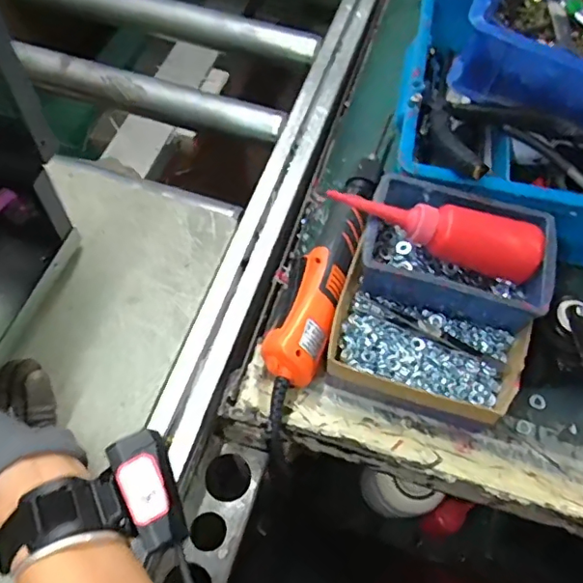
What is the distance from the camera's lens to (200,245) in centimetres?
52.1

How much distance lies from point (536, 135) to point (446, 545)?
56.4 centimetres

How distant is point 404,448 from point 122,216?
34.1cm

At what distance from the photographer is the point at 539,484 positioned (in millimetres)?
408

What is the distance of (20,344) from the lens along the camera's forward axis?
454mm

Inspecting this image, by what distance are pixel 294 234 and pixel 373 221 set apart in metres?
0.103

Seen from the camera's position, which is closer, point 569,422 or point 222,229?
point 569,422

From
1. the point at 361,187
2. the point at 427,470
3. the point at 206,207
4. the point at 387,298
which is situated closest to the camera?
the point at 427,470

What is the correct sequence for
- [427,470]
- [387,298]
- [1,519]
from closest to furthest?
[1,519], [427,470], [387,298]

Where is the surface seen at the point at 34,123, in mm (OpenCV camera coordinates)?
(-186, -122, 392)

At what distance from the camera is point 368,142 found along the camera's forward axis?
0.547 meters

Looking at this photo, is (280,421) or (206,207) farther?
(206,207)

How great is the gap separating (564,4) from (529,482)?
0.436 metres

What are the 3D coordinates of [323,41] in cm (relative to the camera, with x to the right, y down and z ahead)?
(4.2, -32.7, 71.0)

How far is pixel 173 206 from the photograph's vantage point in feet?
1.779

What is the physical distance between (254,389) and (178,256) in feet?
0.524

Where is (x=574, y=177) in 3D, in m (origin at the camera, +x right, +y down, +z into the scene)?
(0.255, -0.103, 0.487)

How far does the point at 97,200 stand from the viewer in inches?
21.34

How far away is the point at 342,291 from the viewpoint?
445mm

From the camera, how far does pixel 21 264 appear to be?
511 millimetres

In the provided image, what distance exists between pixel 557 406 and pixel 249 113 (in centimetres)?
45.3

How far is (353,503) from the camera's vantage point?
0.790 metres
